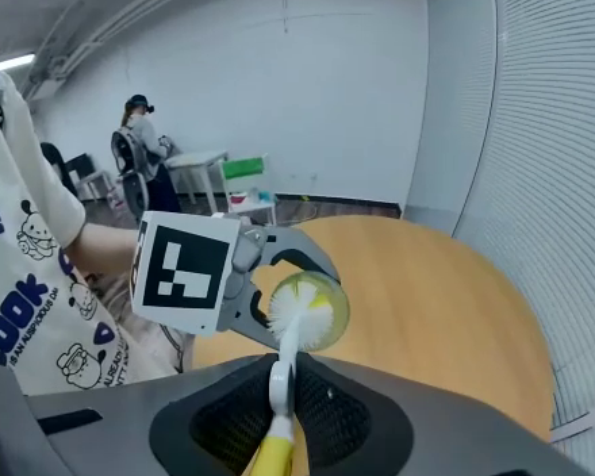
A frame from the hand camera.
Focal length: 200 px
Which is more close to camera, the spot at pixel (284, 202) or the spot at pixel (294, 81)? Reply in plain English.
That would be the spot at pixel (294, 81).
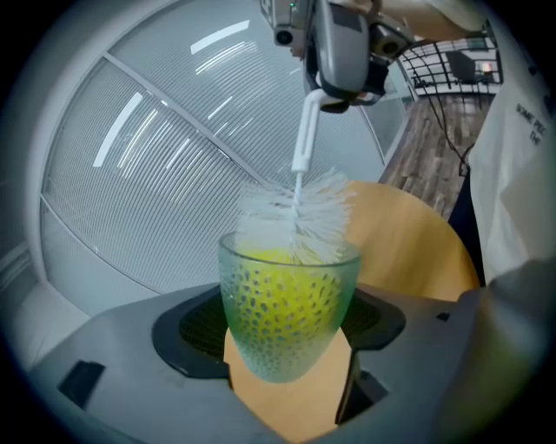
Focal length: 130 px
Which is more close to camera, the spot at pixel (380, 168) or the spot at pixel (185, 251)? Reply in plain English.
That would be the spot at pixel (185, 251).
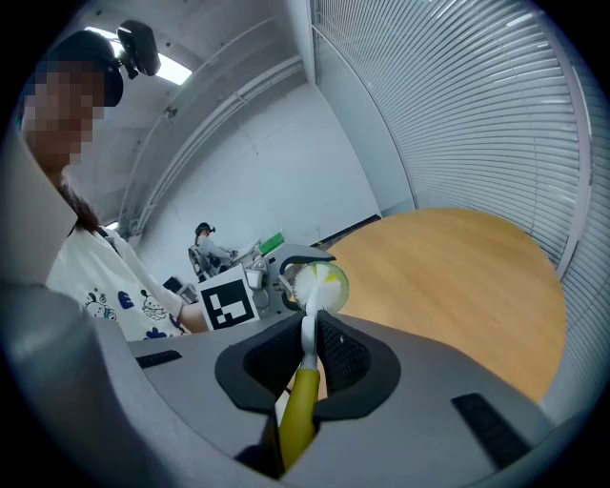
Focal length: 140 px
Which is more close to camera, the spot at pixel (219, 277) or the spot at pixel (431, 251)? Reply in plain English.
That would be the spot at pixel (219, 277).
